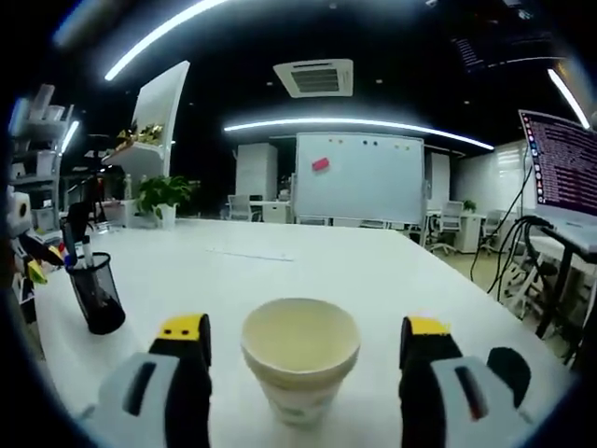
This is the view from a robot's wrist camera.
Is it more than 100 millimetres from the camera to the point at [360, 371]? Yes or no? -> Yes.
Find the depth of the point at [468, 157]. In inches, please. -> The depth is 169.2 inches.
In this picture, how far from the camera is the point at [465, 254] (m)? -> I'd estimate 2.905 metres.
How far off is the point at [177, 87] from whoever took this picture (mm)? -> 1007 millimetres, roughly.
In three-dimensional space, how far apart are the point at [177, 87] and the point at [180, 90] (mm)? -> roughly 41 millimetres
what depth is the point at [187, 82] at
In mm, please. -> Depth: 2047 millimetres.
